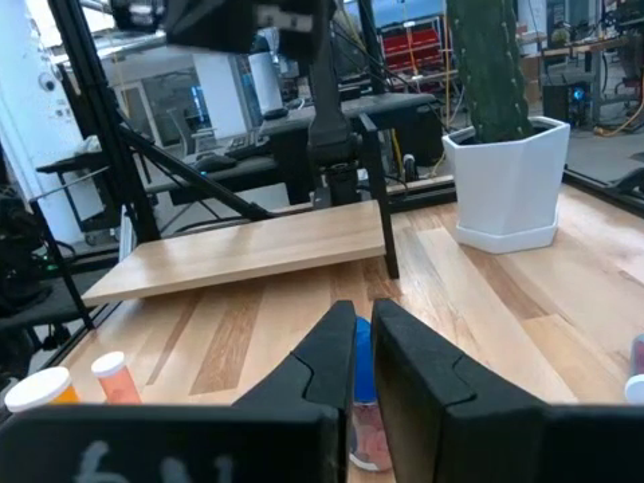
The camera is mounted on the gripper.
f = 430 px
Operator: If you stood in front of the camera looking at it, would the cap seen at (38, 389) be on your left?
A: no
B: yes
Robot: A
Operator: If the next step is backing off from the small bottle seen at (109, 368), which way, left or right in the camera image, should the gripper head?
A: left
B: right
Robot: B
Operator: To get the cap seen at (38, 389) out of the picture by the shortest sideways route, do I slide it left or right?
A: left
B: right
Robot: A
